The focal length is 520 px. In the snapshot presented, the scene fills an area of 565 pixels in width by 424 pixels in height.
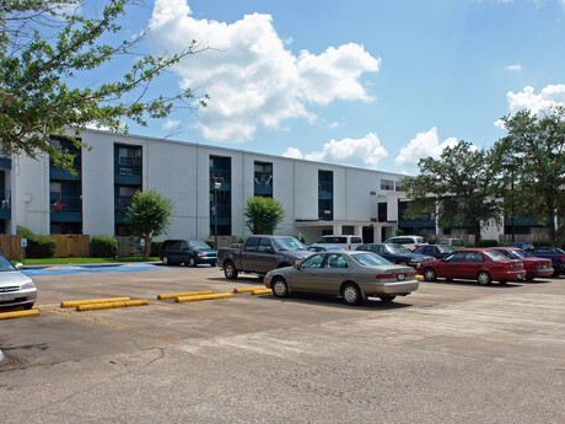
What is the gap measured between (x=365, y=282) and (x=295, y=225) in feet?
141

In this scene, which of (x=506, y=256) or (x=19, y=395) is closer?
(x=19, y=395)

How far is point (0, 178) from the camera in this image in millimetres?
40057

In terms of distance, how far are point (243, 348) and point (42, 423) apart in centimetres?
381

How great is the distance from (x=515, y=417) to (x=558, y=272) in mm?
23898

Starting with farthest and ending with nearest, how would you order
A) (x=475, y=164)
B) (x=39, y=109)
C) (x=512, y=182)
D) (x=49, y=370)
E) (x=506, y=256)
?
1. (x=475, y=164)
2. (x=512, y=182)
3. (x=506, y=256)
4. (x=39, y=109)
5. (x=49, y=370)

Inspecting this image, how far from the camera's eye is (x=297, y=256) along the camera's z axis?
64.4ft

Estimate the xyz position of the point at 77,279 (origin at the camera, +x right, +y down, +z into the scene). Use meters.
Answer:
(-8.92, 2.96, 23.81)

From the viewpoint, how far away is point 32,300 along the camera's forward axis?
12908 mm

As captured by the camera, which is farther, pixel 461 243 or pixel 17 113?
pixel 461 243

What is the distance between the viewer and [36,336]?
10.2 m

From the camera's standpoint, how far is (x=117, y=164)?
4571 centimetres

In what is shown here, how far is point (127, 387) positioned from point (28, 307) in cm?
793

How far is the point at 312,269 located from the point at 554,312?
21.1 ft

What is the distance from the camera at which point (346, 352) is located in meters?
8.32

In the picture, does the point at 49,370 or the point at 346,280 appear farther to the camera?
the point at 346,280

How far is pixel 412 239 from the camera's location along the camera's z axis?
39.9 metres

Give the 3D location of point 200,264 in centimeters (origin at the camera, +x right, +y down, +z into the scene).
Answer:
(-513, 335, 3379)

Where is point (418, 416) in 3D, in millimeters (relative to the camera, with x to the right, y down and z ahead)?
(1385, 2079, 5264)

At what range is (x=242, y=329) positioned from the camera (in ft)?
34.2

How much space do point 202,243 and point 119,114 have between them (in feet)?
81.1

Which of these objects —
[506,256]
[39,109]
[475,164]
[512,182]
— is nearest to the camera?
[39,109]

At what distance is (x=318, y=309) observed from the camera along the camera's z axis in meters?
13.3
